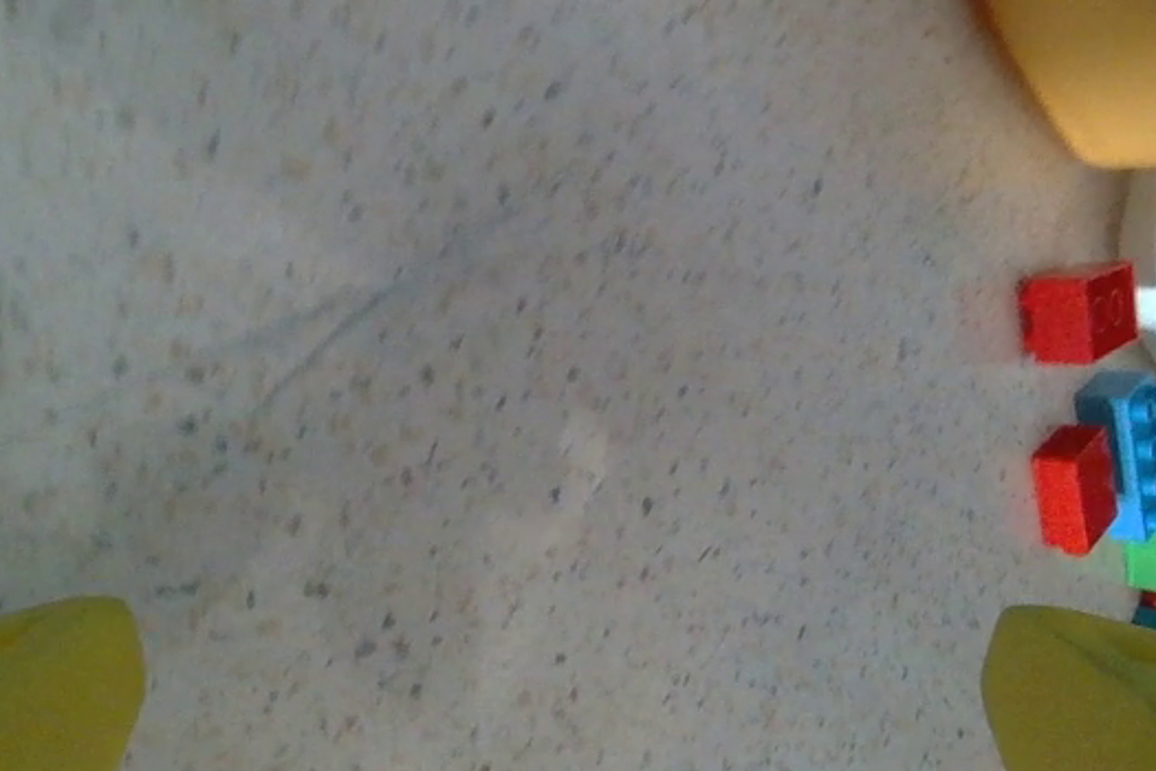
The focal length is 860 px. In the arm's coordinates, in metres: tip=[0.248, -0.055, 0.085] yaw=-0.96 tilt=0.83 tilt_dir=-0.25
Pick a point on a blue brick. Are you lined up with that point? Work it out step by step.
Blue brick: at (1117, 399)
Spot straight below the gripper: (296, 537)
Gap right in the picture ~ 0.324 m
Gap up in the picture ~ 0.015 m
Picture right, in the arm's axes = (cos(yaw), sin(yaw)) = (cos(-0.96), sin(-0.96)) = (0.574, -0.819)
Picture up, in the arm's axes = (-sin(yaw), cos(yaw)) = (0.819, 0.574)
Move = gap right * picture right + gap up * picture up = 0.324 * (0.574, -0.819) + 0.015 * (0.819, 0.574) = (0.198, -0.257) m
Goal = tip + move = (0.248, -0.055) + (0.198, -0.257) = (0.446, -0.312) m
Length of the move = sqrt(0.198**2 + (-0.257)**2) = 0.324 m
Lined up (within 0.02 m)? 0.324 >= 0.02, so no
